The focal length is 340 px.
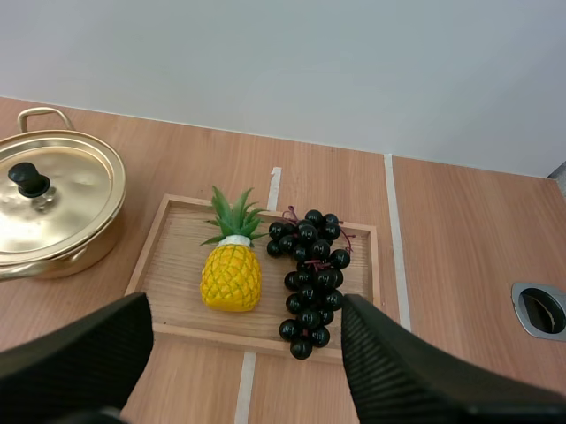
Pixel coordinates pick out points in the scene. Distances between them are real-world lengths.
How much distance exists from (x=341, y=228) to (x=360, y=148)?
0.17 m

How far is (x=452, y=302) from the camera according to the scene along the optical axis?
1.308 feet

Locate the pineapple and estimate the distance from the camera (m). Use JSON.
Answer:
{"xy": [232, 275], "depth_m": 0.318}

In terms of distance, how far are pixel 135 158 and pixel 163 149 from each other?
0.127 ft

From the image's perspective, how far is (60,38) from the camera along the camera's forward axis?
0.42m

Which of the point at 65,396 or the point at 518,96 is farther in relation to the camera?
the point at 518,96

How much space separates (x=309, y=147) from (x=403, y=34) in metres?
0.20

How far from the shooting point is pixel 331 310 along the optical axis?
0.33m

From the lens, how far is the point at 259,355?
1.125 feet

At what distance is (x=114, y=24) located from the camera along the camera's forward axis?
0.40 m

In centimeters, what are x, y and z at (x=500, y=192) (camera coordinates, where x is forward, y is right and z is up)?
(50.6, 32.1, 3.5)

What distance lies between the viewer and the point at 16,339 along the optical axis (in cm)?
32.8

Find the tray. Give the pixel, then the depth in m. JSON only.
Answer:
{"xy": [177, 264], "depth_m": 0.379}

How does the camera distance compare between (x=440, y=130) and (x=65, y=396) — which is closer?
(x=65, y=396)

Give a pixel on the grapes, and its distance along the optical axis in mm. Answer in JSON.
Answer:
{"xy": [310, 278], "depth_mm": 344}

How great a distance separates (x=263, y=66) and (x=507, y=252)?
39.7 centimetres

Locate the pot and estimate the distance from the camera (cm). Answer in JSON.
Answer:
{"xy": [54, 207], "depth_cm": 32.8}

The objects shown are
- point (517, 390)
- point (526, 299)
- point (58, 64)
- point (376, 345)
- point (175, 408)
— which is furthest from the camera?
point (58, 64)

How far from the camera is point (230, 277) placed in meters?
0.32

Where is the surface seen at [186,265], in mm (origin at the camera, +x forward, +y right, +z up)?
(380, -110, -56)

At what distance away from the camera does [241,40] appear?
1.307 feet
